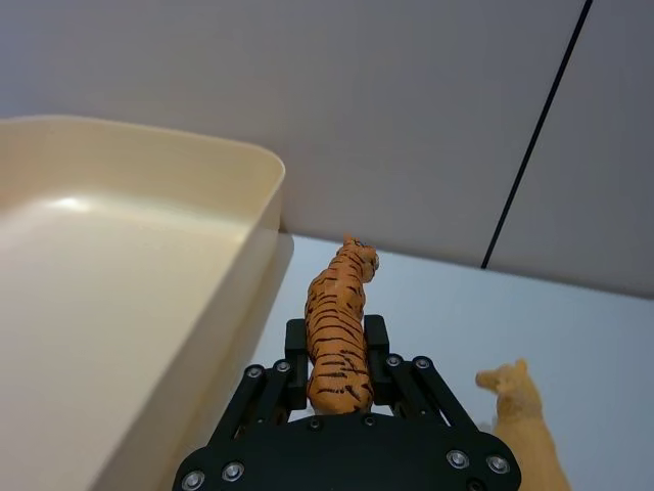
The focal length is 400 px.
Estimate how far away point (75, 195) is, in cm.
37.0
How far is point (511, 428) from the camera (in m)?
0.18
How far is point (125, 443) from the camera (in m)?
0.14
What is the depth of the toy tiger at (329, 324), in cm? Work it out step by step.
Real size: about 2.3 cm
Edge pixels: (306, 324), (363, 326)
Size in pixels = sqrt((363 - 306)^2 + (326 - 324)^2) = 57 px
Distance = focal length * real size / size in pixels = 400 * 2.3 / 57 = 16.1 cm
